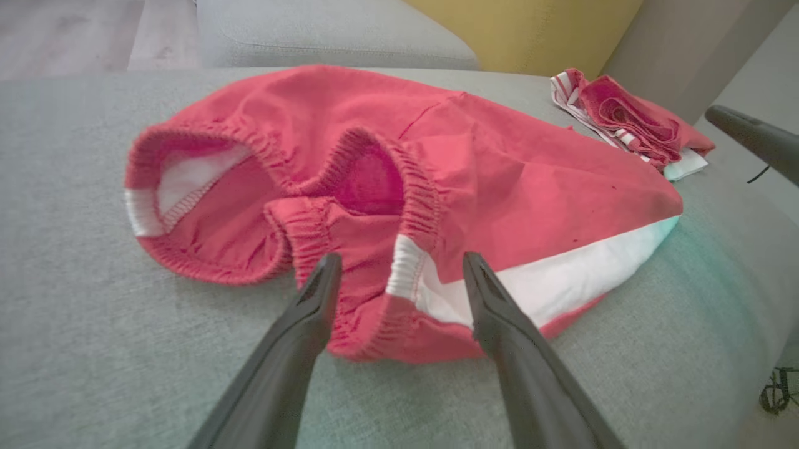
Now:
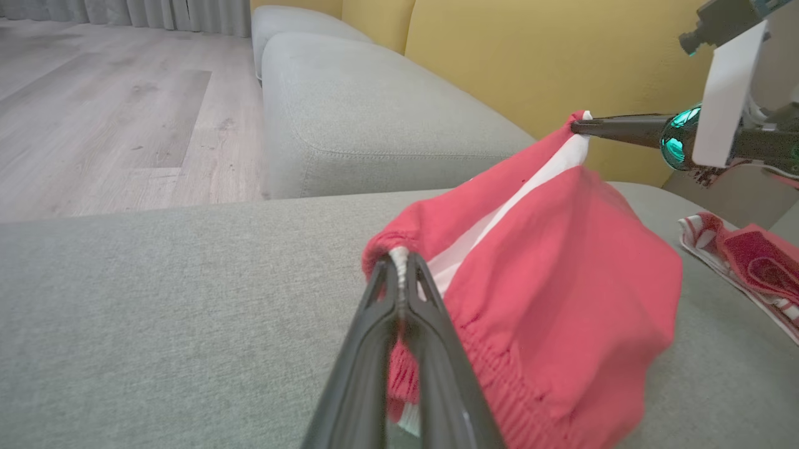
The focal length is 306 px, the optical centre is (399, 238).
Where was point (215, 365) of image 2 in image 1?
[116, 129]
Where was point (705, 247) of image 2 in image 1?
[575, 102]
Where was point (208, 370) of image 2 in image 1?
[110, 131]
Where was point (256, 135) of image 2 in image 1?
[197, 62]
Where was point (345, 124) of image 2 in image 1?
[268, 19]
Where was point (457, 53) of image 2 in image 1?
out of view
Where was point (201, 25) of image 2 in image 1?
out of view
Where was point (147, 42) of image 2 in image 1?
out of view
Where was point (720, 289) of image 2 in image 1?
[573, 127]
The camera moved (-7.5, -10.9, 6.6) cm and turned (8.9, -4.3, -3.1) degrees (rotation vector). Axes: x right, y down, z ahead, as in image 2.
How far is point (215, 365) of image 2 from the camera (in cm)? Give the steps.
Match in image 1: (116, 129)
Lens distortion: too large to triangulate
Depth ≈ 14.4 cm
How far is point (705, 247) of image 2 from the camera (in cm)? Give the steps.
Match in image 1: (575, 102)
Lens distortion: too large to triangulate
Depth ≈ 31.2 cm
